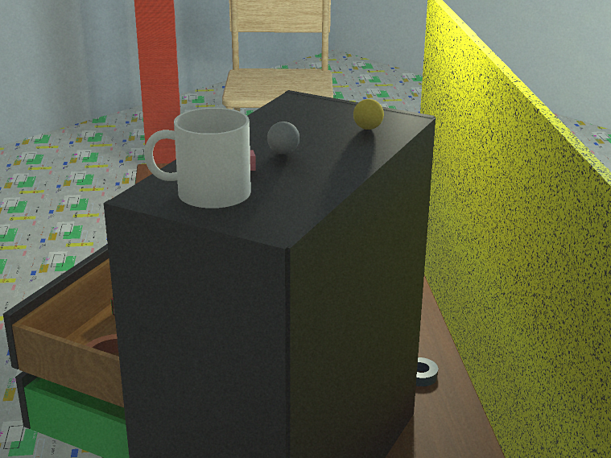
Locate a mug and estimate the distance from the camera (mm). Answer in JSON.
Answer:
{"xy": [208, 157], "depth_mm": 1073}

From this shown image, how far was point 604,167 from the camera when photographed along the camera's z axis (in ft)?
4.756

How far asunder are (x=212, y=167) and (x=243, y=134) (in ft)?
0.170

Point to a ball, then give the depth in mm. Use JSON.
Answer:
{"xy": [283, 138], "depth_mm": 1220}

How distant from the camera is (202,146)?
1067 mm

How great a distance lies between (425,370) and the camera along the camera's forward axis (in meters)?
1.726

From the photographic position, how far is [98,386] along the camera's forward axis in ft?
4.212

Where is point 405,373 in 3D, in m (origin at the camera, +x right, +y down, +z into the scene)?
(0.160, 0.232, 1.519)

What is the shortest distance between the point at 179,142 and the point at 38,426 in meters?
0.552

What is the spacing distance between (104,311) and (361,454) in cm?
45.7

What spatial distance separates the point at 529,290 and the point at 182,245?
89.2cm

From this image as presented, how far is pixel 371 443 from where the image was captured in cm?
143.6

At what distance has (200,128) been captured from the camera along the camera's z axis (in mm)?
1142

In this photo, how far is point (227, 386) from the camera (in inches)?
44.95

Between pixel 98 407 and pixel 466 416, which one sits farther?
pixel 466 416

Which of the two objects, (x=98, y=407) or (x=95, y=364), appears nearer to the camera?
(x=95, y=364)

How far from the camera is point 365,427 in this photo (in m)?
1.393

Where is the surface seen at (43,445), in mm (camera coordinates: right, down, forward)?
(-713, 590, 2573)

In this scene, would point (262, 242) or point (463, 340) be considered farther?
point (463, 340)
